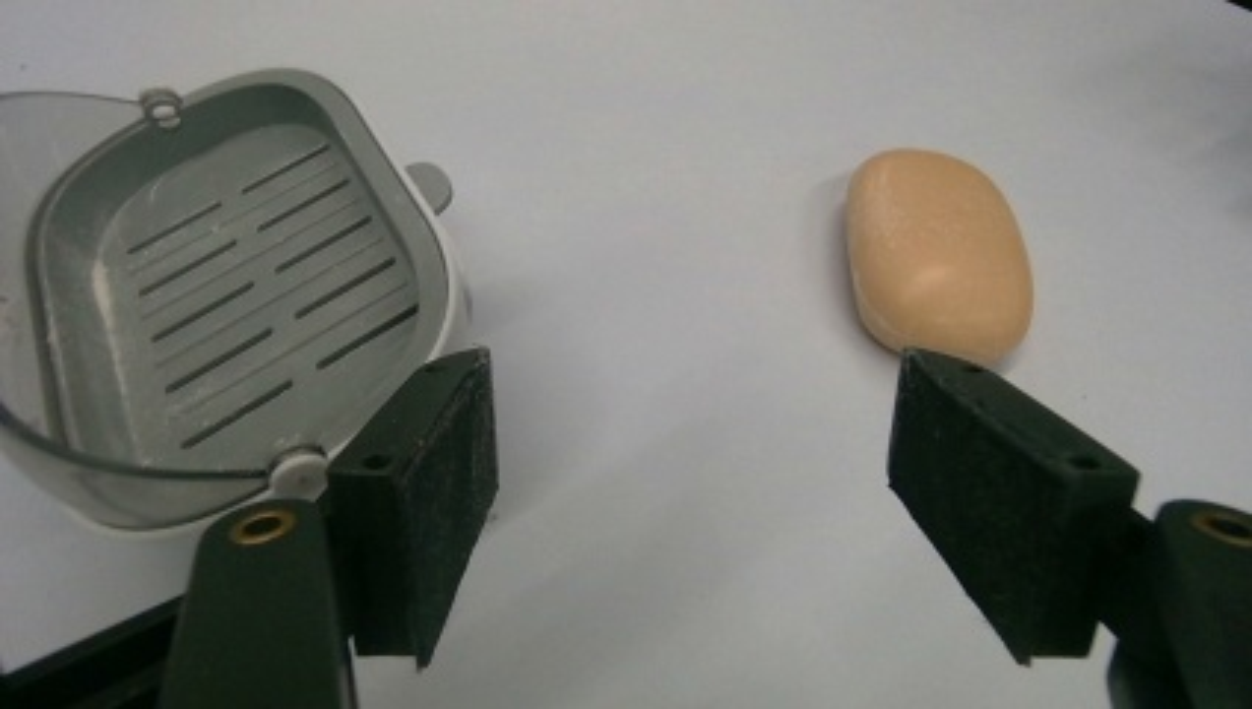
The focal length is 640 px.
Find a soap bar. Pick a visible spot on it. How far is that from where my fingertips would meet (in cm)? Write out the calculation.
Where the fingertips would meet: at (680, 397), depth ≈ 11.4 cm
Soap bar: at (940, 252), depth ≈ 19.4 cm
Ahead = object depth − fingertip depth = 19.4 − 11.4 = 8.0 cm
Right of the fingertips ≈ 8.6 cm
Down from the fingertips ≈ -3.9 cm
Distance = √(ahead² + right² + down²) = √(8.0² + 8.6² + (-3.9)²) = 12.4 cm
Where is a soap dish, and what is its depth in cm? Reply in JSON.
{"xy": [222, 296], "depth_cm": 15.2}
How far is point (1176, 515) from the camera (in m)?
0.064
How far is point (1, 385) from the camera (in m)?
0.130
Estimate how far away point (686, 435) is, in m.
0.177
